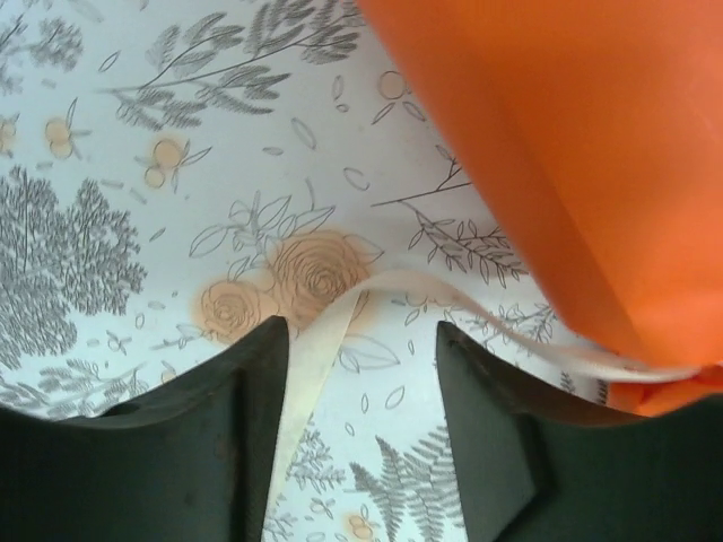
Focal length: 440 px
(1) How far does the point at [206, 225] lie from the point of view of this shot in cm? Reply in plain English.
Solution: From where the picture was taken, the point at [206, 225] is about 17.7 centimeters away.
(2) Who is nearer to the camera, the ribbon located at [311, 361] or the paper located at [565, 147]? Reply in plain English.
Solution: Depth-wise, of the ribbon located at [311, 361] and the paper located at [565, 147], the nearer is the paper.
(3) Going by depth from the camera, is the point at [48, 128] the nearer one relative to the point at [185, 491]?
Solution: no
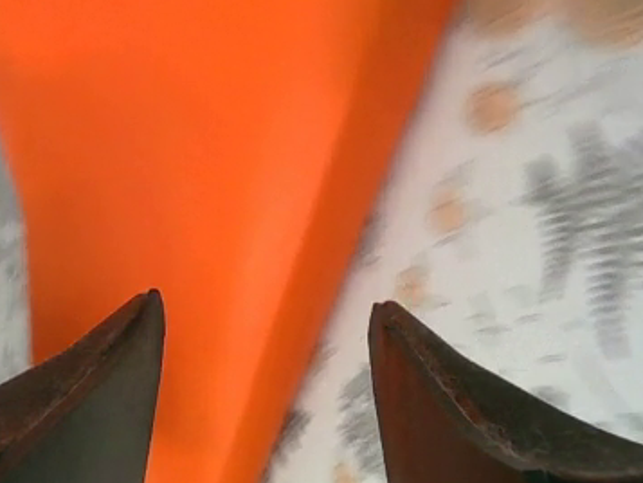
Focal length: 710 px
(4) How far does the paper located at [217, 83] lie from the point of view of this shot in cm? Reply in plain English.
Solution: From where the picture was taken, the paper located at [217, 83] is about 27.2 centimeters away.
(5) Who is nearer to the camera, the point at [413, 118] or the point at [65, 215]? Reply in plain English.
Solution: Depth-wise, of the point at [413, 118] and the point at [65, 215], the nearer is the point at [413, 118].
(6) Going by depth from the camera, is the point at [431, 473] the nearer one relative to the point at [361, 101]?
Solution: yes
